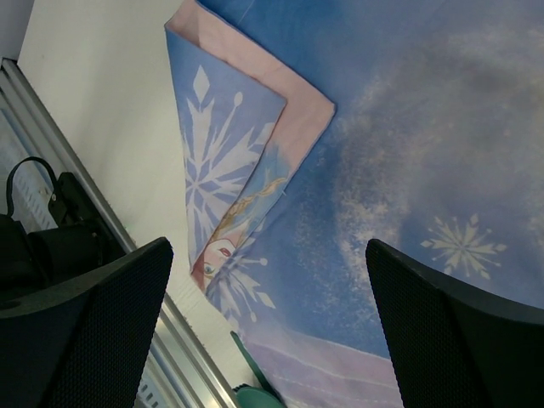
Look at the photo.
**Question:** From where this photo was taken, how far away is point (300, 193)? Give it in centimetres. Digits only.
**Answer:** 23.6

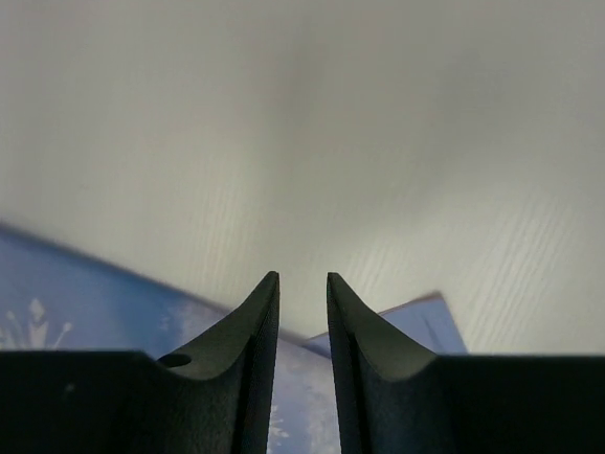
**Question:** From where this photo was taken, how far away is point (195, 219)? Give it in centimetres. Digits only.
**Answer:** 28.6

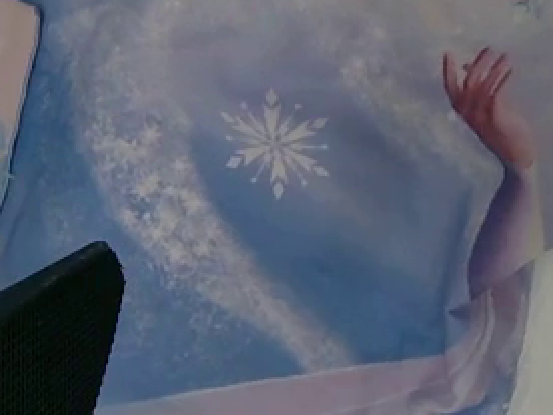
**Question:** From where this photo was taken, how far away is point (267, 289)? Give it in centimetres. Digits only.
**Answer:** 31.0

